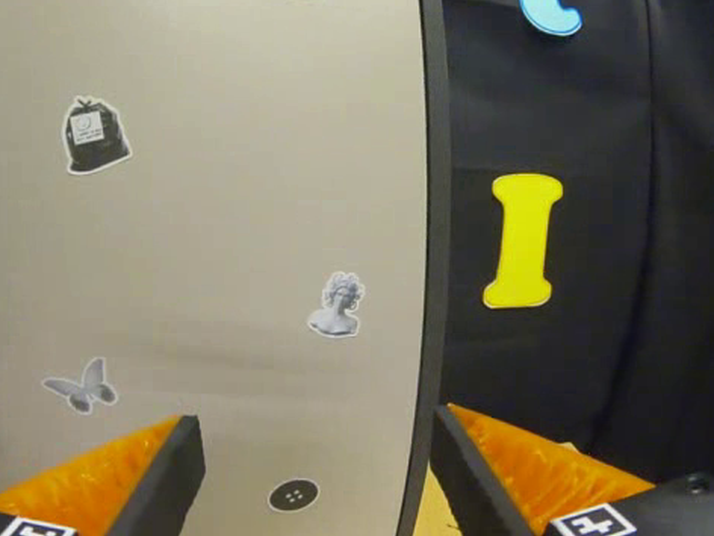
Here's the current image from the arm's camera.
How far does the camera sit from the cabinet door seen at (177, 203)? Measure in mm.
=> 260 mm
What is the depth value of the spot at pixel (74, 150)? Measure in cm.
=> 23.3 cm
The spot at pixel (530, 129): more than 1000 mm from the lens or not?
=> no
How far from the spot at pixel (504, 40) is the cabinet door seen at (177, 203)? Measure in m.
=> 0.755 m
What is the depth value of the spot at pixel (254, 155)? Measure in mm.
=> 267 mm
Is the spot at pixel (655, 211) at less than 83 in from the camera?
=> yes
